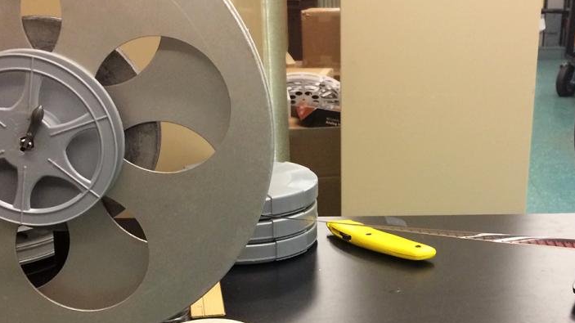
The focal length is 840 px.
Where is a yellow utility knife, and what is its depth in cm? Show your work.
Position in the image: (379, 240)
Opposite edges: (327, 225), (435, 254)
Size in the image = √((435 − 327)² + (254 − 225)²) = 112 px
Real size ≈ 13.3 cm
Distance from the camera = focal length × real size ÷ size in the image = 840 × 13.3 ÷ 112 = 99.8 cm
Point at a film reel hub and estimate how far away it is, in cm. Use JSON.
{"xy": [29, 136], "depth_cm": 68.5}
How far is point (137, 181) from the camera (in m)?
0.717
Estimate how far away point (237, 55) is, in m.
0.690
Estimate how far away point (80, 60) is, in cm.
69.3
